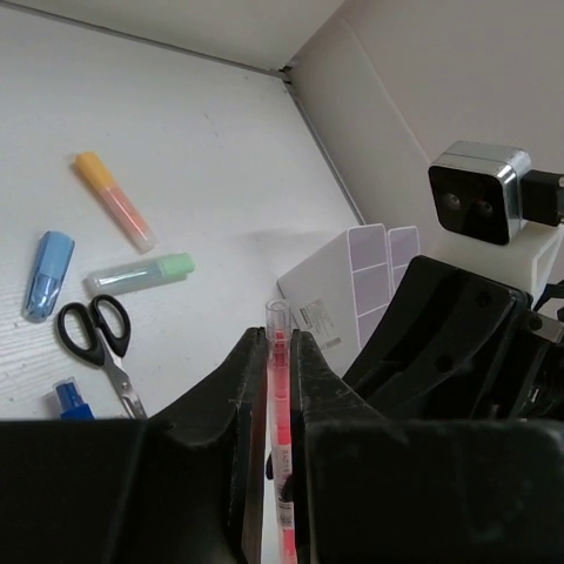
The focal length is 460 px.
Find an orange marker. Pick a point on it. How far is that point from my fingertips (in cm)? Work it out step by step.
Where the fingertips would meet: pixel (282, 338), depth ≈ 14.9 cm
Orange marker: pixel (89, 165), depth ≈ 46.9 cm
Ahead = object depth - fingertip depth = 46.9 - 14.9 = 32.0 cm
Right of the fingertips ≈ -21.1 cm
Down from the fingertips ≈ -14.3 cm
Total distance = √(ahead² + right² + down²) = √(32.0² + (-21.1)² + (-14.3)²) = 40.9 cm
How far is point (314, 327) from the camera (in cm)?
59.5
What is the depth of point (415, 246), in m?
0.69
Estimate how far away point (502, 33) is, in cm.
71.6
